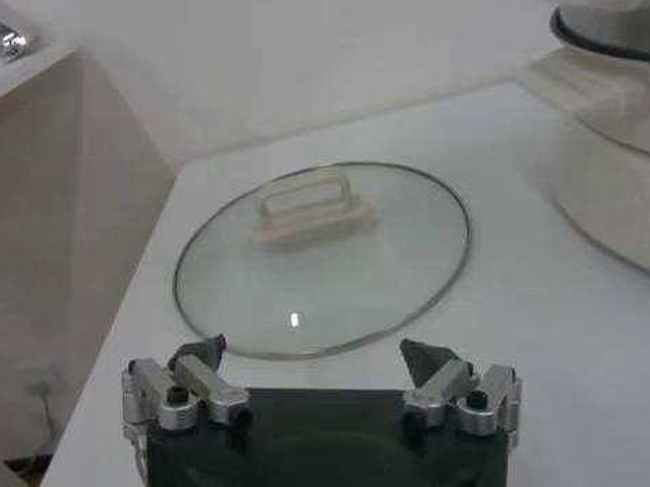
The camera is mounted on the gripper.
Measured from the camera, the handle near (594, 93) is 0.264 metres away.
